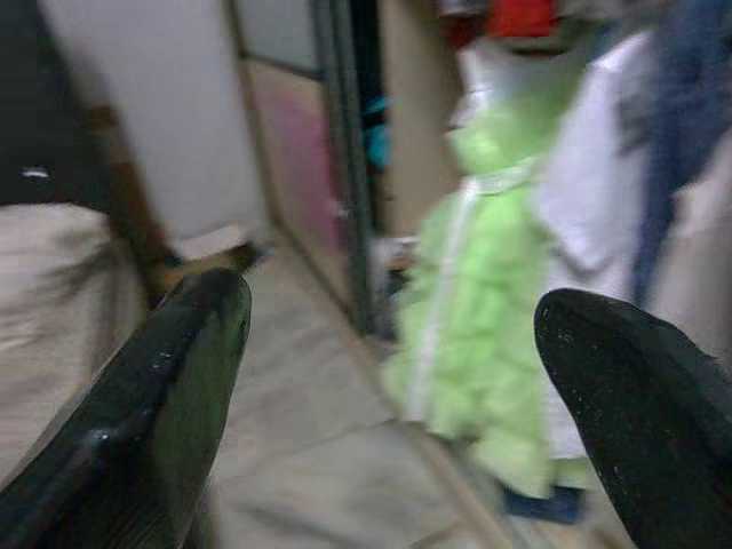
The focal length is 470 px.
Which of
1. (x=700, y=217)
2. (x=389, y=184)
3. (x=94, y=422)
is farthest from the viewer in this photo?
(x=389, y=184)

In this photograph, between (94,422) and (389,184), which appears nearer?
(94,422)

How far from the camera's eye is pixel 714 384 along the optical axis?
61 mm

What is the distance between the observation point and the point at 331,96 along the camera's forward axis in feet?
2.891

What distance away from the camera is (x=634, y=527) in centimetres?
7.2

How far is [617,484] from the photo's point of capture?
0.077 meters

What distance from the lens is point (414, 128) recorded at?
2.844 feet

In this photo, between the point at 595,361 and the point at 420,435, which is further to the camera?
the point at 420,435

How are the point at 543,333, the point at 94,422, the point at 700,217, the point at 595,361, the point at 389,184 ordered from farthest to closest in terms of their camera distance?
the point at 389,184
the point at 700,217
the point at 543,333
the point at 595,361
the point at 94,422

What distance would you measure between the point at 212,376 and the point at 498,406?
0.650m

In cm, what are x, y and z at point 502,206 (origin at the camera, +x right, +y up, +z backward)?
(18.6, 9.8, -64.3)

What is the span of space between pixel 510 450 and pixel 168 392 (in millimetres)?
676

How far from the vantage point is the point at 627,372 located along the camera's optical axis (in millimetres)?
71

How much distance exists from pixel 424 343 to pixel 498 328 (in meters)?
0.131

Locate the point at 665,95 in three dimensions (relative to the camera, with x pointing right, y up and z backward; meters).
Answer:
(0.242, 0.149, -0.376)

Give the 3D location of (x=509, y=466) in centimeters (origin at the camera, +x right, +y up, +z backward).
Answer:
(20.0, -26.8, -65.9)

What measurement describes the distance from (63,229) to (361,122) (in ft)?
2.041

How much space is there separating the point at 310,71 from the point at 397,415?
2.475 feet

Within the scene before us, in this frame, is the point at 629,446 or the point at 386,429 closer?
the point at 629,446

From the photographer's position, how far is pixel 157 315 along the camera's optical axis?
0.242 feet

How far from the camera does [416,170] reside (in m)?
0.892

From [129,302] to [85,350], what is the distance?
1.004 ft

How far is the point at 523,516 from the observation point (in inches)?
28.89
